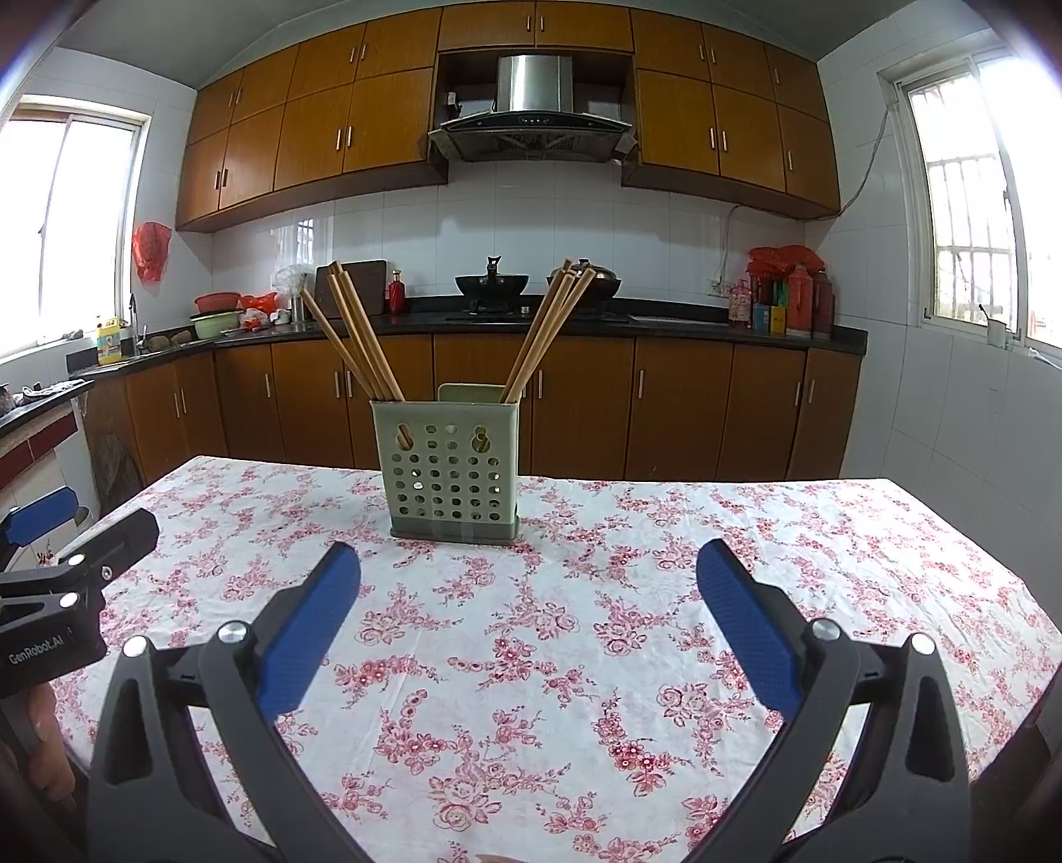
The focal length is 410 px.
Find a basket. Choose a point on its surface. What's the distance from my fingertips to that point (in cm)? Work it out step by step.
Where the fingertips would meet: pixel (532, 545), depth ≈ 12.9 cm
Basket: pixel (451, 486), depth ≈ 36.3 cm
Forward = object depth − fingertip depth = 36.3 − 12.9 = 23.4 cm
Right of the fingertips ≈ -7.2 cm
Down from the fingertips ≈ 1.2 cm
Total distance = √(forward² + right² + down²) = √(23.4² + (-7.2)² + 1.2²) = 24.5 cm
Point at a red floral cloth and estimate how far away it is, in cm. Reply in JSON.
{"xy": [551, 696], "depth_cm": 21.5}
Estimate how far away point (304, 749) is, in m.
0.15
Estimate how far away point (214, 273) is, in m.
1.86
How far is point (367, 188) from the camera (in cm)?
167.2
